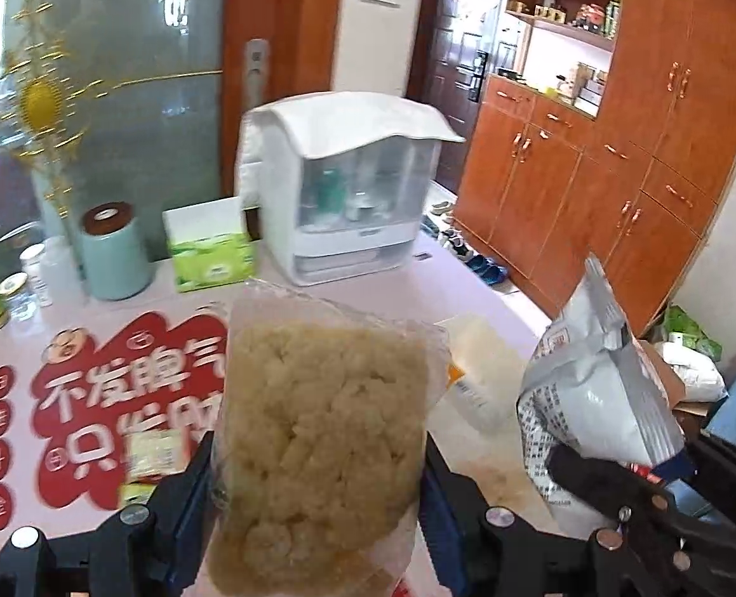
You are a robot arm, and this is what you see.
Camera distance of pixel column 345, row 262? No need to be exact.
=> 66 cm
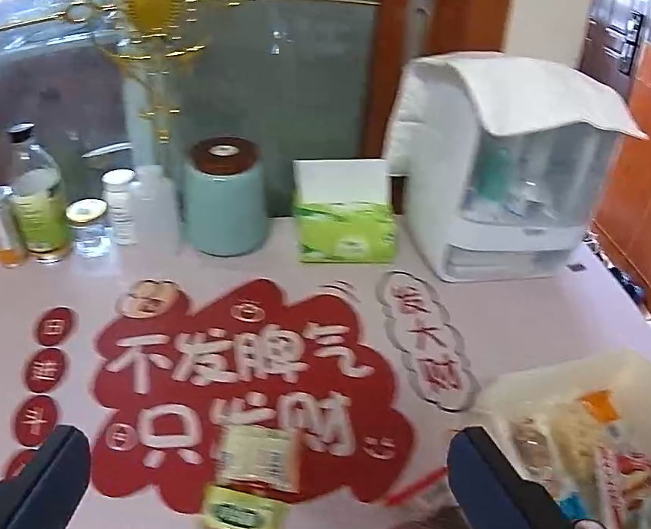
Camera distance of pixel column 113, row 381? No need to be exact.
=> 45 cm
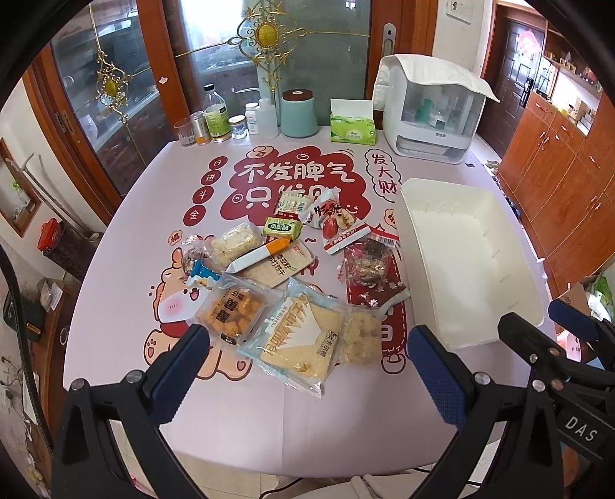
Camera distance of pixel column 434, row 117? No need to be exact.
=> 47 cm
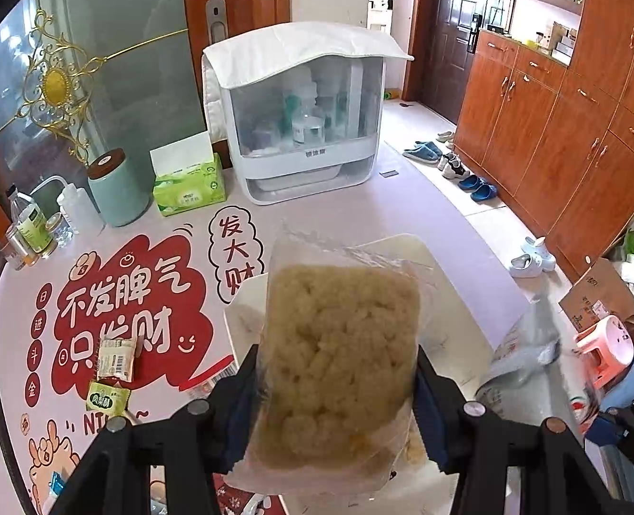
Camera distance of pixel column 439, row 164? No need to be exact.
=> 187 cm
